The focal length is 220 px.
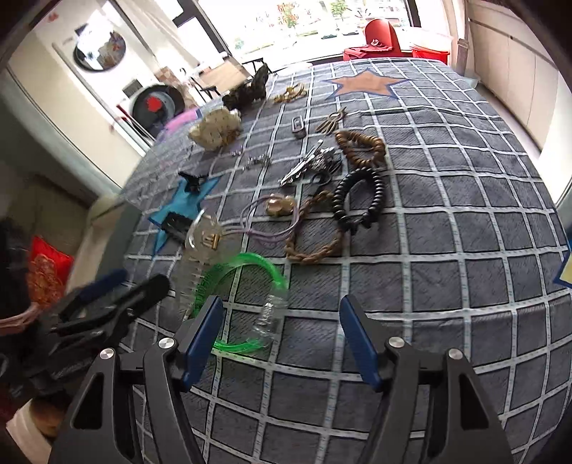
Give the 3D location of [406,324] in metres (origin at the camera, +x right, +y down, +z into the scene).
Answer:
(0.078, 0.050, 0.112)

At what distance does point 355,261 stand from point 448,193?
101 millimetres

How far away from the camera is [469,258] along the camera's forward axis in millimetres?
111

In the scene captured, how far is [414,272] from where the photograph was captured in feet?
0.410

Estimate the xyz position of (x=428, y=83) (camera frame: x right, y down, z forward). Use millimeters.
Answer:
(234, -253, 216)

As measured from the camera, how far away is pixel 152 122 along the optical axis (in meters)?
1.368

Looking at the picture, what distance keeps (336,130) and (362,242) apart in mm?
148

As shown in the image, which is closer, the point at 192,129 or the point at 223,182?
the point at 223,182

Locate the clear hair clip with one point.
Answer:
(204,243)

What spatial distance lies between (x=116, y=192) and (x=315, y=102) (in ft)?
3.569

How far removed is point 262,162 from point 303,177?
0.210 ft

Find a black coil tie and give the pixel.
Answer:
[361, 196]

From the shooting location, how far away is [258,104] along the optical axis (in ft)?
1.117

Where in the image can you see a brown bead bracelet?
(361, 146)

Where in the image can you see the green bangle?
[243,303]

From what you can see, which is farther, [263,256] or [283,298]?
[263,256]

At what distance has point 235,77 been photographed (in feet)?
4.394

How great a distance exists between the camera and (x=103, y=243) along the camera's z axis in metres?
0.329

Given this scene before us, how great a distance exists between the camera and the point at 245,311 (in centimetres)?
15.9

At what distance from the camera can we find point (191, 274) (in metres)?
0.159

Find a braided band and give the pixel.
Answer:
[315, 232]

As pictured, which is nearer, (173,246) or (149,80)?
(173,246)
